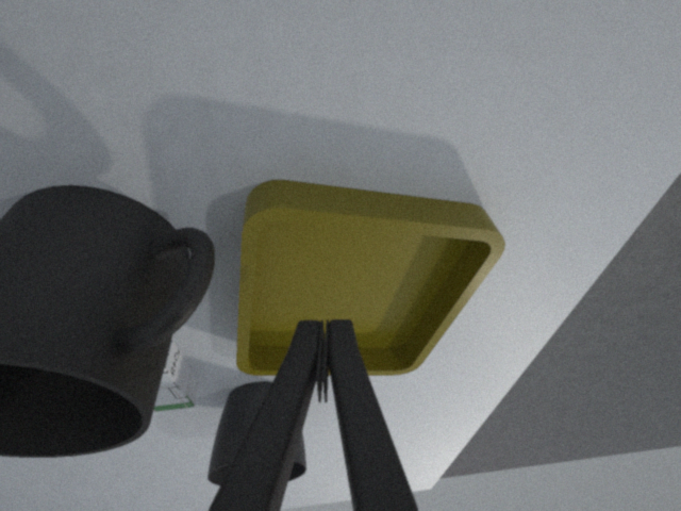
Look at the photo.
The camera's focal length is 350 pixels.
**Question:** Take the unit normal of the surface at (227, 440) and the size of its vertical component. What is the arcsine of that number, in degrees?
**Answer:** 5 degrees

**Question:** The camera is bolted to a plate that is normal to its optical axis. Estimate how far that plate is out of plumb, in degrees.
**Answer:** 45 degrees

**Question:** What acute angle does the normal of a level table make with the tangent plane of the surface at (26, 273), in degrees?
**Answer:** 0 degrees

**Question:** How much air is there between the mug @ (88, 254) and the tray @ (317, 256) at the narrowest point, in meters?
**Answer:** 0.015 metres

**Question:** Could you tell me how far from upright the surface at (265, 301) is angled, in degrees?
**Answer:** 90 degrees

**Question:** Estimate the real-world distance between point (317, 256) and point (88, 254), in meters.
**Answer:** 0.114 metres

